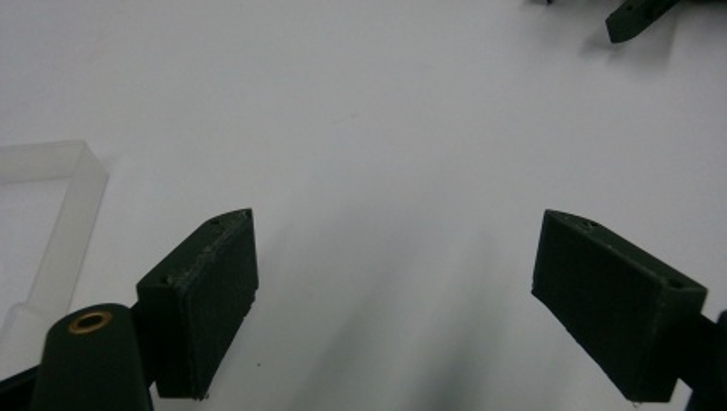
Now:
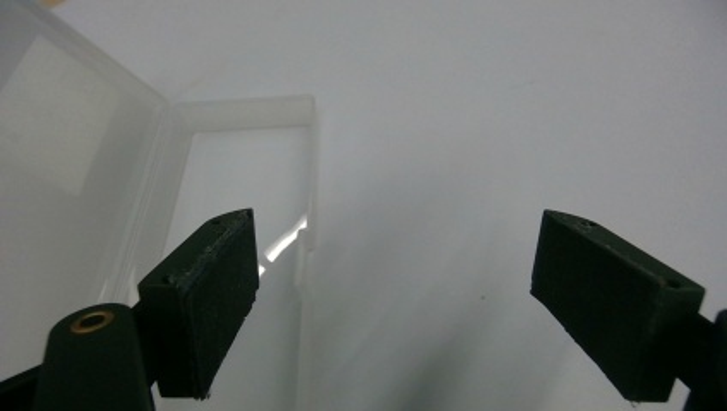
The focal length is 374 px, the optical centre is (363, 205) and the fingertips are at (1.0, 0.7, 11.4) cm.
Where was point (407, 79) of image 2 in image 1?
[218, 120]
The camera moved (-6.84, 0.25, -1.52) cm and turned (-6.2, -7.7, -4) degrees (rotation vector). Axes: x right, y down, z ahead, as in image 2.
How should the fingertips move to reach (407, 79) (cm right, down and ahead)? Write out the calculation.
Match in image 1: (218, 120)
Lens distortion: small
Corrected for the turn = (218, 120) rotated by (6.2, 7.7, 4) degrees = (277, 72)
Parallax in x = 277 - 407 = -130 px
Pixels from centre = 277 - 363 = -86 px
Depth = (focal length * move right - pixels from centre * move ahead) / parallax = (374 * (-6.84) - (-86) * (-1.52)) / (-130) = (-2558.16 - 130.72) / (-130) = -2688.88 / (-130) = 20.7 cm
Right of the camera = (x - centre x) * depth / focal length = (407 - 363) * 20.7 / 374 = 2.4 cm
Down from the camera = (y - centre y) * depth / focal length = (79 - 205) * 20.7 / 374 = -7.0 cm
Offset = (right, down, depth) - fingertips = (2.4, -7.0, 20.7) - (1.0, 0.7, 11.4) = (1.4, -7.7, 9.3) cm
Between the fingers? no
